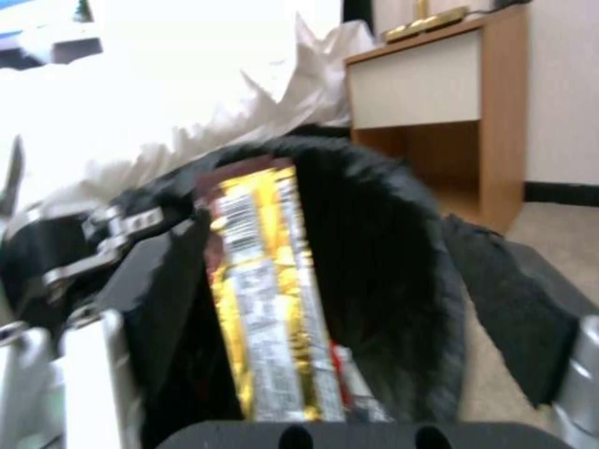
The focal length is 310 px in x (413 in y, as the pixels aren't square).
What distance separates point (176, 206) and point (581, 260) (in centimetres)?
87.2

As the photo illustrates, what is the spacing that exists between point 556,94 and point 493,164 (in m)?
0.28

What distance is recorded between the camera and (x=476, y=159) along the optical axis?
1014 mm

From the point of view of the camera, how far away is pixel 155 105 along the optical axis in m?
0.61

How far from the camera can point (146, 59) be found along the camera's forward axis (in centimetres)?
60.8

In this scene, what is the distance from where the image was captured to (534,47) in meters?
0.82

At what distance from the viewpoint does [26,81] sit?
50.5cm

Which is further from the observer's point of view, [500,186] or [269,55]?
[500,186]

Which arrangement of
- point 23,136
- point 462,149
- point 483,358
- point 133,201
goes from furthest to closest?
point 462,149 → point 483,358 → point 23,136 → point 133,201

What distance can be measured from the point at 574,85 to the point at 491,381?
0.67 meters

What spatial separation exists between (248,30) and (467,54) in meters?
0.49

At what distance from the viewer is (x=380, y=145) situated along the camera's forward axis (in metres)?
1.06

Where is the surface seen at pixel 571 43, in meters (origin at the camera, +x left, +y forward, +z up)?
(-0.691, 0.774, 0.348)

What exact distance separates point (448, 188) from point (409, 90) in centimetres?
33.8

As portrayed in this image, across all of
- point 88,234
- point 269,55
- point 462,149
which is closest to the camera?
point 88,234

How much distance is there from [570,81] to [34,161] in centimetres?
120.0

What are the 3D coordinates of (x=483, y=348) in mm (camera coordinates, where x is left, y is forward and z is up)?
(-352, 579, -177)

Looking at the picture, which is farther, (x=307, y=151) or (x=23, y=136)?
(x=23, y=136)

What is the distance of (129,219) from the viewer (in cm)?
23.5

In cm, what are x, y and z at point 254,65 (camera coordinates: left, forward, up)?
(10.8, 71.7, 28.4)

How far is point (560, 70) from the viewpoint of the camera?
803 millimetres

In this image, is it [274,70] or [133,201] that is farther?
[274,70]

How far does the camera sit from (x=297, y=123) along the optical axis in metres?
0.85
